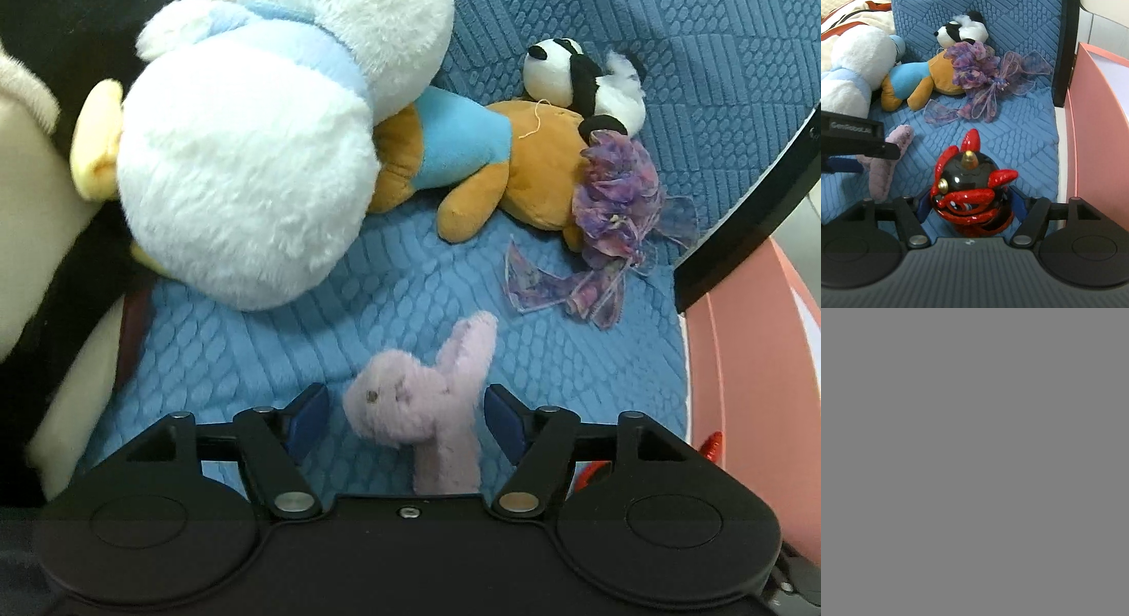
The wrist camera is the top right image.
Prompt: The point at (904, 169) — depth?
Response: Around 21.2 centimeters

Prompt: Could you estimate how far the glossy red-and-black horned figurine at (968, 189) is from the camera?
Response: Around 11.1 centimeters

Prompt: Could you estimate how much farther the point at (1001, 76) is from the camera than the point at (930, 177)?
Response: Around 6.6 centimeters

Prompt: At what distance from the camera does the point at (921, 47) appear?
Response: Around 31.5 centimeters

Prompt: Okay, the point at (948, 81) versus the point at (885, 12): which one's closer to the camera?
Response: The point at (948, 81)

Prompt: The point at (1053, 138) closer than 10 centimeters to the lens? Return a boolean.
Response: False

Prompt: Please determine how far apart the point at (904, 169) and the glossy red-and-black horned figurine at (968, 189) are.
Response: Around 13.3 centimeters

